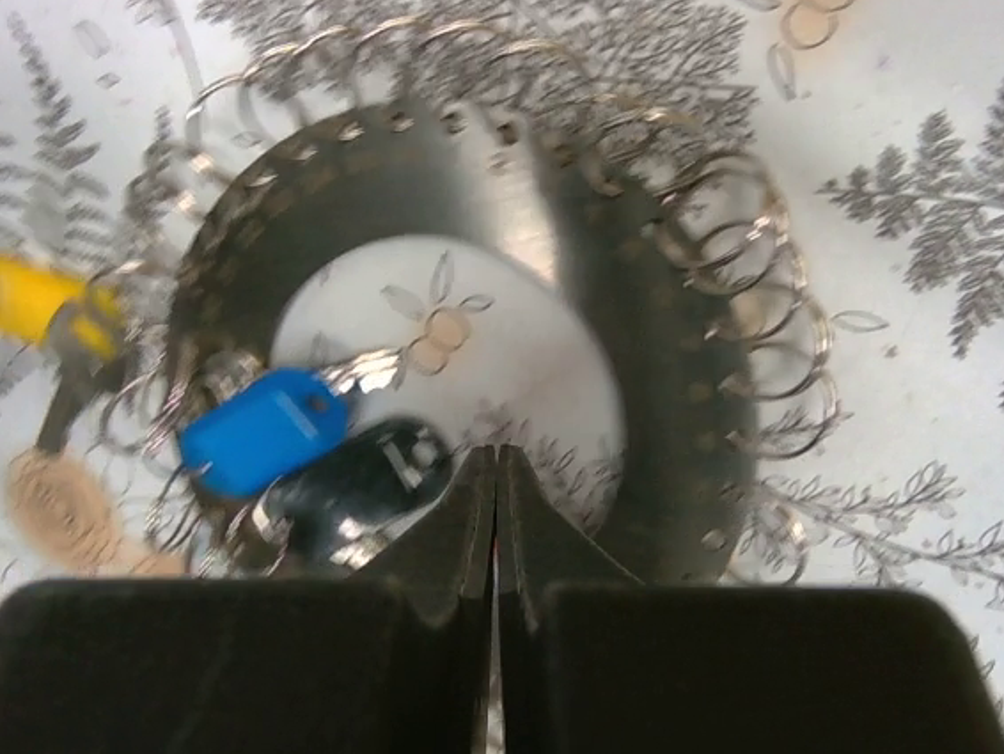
[request] After mirroring the image horizontally, which of the two has the smaller x coordinate, the yellow-headed key at pixel <13, 295> or the blue key at pixel <284, 421>? Format: JSON
[reply] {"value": "the blue key"}
[request] In OpenGL-style texture coordinates with v = 0 at the bottom of the image, which has the greater v, the blue key at pixel <284, 421> or the yellow-headed key at pixel <13, 295>? Format: JSON
[reply] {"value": "the yellow-headed key"}
[request] A tool is carried from the blue key at pixel <284, 421> straight over to the yellow-headed key at pixel <13, 295>. Does it head right or left in the picture? Format: JSON
[reply] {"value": "left"}
